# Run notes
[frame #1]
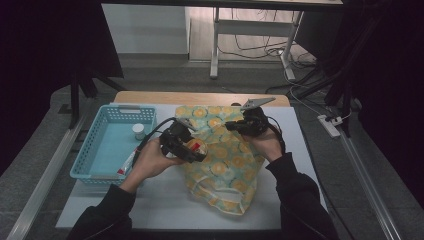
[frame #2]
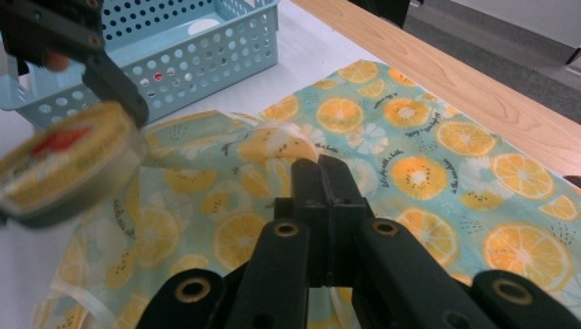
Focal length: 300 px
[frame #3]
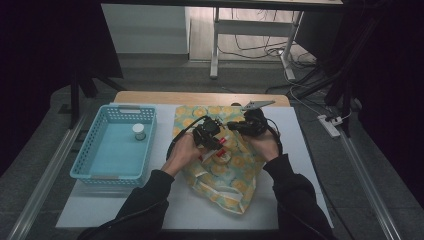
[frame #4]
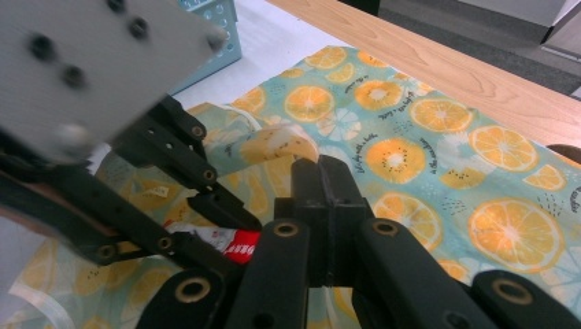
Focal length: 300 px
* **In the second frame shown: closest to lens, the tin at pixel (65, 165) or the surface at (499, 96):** tin at pixel (65, 165)
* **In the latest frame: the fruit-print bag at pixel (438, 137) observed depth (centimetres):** 25.2
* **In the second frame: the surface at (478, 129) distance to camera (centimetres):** 29.1
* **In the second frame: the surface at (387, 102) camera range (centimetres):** 33.1
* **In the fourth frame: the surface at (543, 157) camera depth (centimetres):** 23.0
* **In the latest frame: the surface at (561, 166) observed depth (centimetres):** 22.3
